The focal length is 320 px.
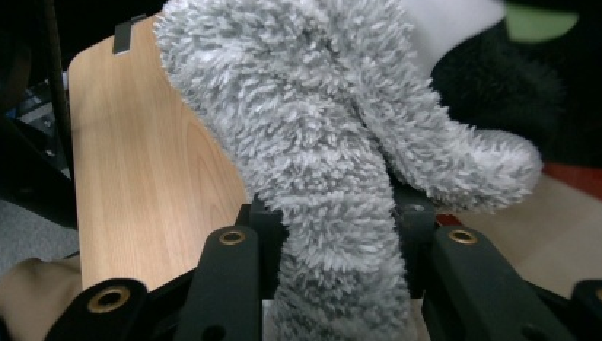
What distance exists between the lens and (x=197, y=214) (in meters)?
0.261

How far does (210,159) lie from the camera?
278mm

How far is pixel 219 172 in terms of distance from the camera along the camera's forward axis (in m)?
0.271

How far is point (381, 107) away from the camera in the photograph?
77 millimetres

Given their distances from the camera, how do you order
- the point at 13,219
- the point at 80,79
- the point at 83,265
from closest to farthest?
the point at 83,265, the point at 80,79, the point at 13,219

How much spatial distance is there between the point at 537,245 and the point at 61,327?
0.241 m

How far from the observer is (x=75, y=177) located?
312mm

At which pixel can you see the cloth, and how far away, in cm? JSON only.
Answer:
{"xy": [322, 142], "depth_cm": 7.6}

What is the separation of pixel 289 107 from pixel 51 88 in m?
0.319

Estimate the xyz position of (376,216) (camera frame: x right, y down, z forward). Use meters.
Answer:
(0.018, 0.011, 0.075)

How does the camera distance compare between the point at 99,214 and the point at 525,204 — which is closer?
the point at 525,204

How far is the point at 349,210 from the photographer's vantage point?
2.94 inches

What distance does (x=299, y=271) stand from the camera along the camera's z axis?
0.077 meters

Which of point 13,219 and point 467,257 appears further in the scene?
point 13,219

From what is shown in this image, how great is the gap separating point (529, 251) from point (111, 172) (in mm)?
343

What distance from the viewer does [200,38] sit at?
0.077 meters

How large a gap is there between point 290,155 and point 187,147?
23.6 cm

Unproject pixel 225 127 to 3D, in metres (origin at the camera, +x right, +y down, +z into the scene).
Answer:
(-0.019, -0.011, 0.081)
